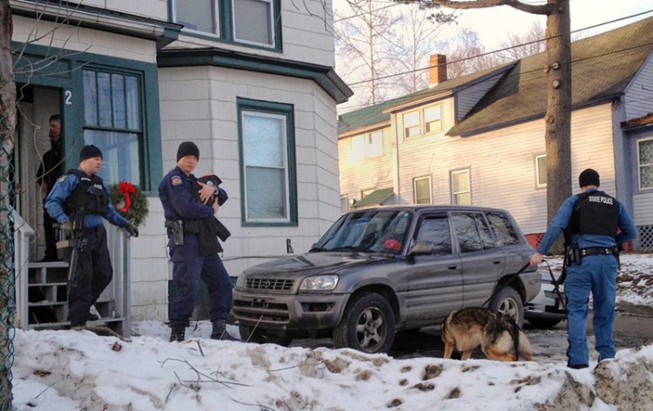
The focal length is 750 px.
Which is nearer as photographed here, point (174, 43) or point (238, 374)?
point (238, 374)

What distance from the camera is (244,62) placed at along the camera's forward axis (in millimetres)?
12062

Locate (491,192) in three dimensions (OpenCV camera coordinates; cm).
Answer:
(646, -49, 2919)

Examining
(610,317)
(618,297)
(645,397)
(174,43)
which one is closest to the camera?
(645,397)

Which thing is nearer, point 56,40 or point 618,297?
point 56,40

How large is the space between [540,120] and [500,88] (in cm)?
473

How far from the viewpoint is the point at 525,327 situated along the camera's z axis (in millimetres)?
11359

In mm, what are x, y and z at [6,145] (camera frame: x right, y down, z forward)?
(-1759, -328, 4098)

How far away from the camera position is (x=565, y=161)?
789 inches

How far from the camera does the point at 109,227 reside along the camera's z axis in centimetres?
888

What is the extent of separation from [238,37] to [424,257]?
598cm

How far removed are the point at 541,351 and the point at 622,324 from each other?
12.7ft

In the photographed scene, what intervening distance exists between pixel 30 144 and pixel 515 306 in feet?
22.1

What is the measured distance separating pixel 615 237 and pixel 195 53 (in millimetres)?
7032

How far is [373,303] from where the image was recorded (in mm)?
7852

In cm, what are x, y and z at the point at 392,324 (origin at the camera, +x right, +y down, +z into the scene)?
(71, 128, 800)

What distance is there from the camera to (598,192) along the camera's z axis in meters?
7.34

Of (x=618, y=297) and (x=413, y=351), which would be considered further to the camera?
(x=618, y=297)

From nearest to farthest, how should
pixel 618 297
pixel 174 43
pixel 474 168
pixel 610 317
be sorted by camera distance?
pixel 610 317 < pixel 174 43 < pixel 618 297 < pixel 474 168

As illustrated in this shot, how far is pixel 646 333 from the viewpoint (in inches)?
417

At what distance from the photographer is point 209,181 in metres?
8.55

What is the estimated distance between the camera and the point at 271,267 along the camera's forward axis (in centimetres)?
830

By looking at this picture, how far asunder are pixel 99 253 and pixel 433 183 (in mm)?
24823
